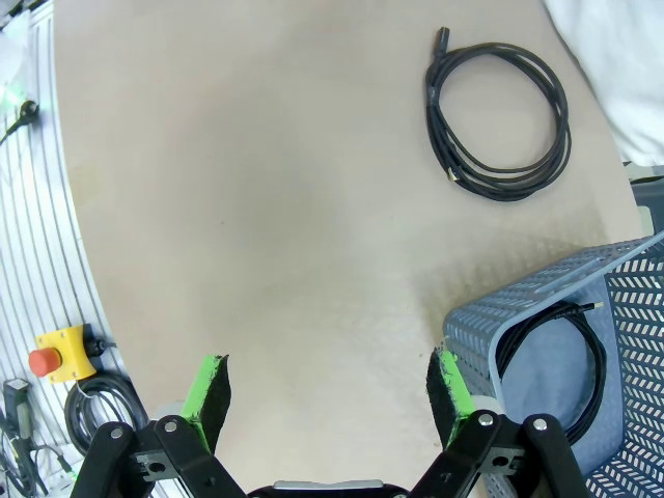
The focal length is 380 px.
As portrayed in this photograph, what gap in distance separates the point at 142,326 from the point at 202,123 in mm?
204

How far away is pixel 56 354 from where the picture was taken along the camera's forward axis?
1.326 feet

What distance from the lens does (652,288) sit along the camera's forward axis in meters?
0.267

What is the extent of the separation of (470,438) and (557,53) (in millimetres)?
450

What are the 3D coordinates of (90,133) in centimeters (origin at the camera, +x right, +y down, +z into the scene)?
(-25.7, -13.2, 32.8)

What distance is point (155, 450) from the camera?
0.083 metres

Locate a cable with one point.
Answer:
[598, 362]

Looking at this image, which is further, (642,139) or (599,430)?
(599,430)

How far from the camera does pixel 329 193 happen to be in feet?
1.097

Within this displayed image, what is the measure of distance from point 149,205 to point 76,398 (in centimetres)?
35.9

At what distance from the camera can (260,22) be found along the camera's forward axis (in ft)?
1.093

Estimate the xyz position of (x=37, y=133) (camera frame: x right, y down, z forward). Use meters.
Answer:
(-0.487, -0.205, 0.461)

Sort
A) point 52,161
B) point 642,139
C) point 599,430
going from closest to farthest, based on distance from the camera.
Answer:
1. point 642,139
2. point 599,430
3. point 52,161

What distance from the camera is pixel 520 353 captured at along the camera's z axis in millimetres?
334

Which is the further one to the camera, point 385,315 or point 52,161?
point 52,161

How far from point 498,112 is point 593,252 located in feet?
0.555

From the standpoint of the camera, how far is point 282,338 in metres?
0.333

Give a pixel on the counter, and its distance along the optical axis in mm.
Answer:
(260, 208), 333 mm

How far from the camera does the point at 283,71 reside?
1.095 feet
